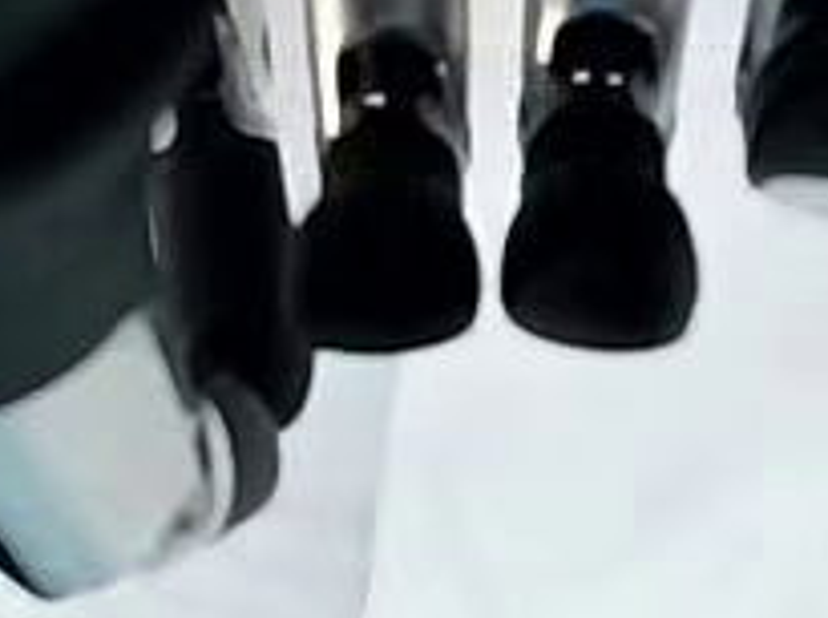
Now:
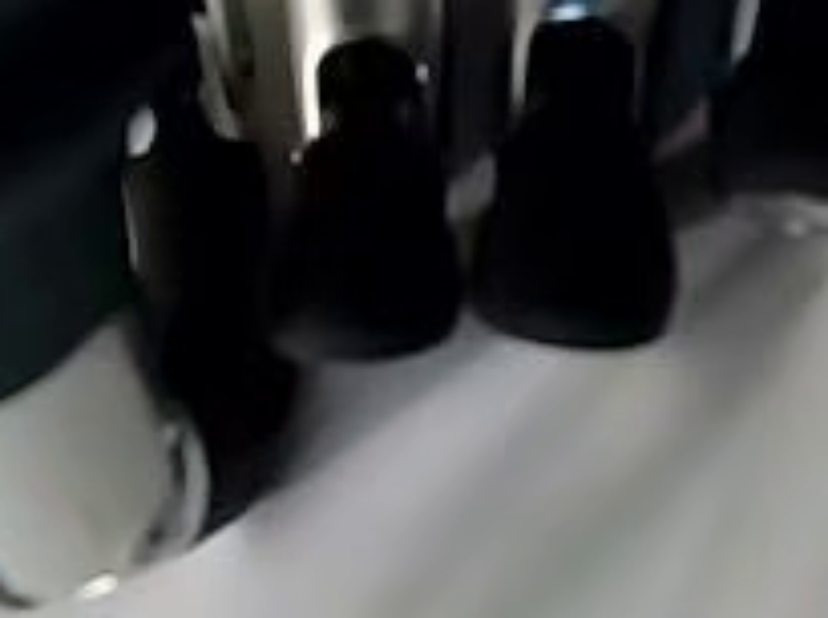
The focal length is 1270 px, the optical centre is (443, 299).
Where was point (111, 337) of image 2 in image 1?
on the gripper
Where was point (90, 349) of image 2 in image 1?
on the gripper
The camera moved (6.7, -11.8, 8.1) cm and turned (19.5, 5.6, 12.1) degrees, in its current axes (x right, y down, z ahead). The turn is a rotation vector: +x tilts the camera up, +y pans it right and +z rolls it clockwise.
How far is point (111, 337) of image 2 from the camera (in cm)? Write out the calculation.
In image 1: it moves with the camera, so can't triangulate
Estimated depth ≈ 9.5 cm
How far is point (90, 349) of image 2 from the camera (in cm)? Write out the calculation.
In image 1: it moves with the camera, so can't triangulate
Estimated depth ≈ 9.3 cm
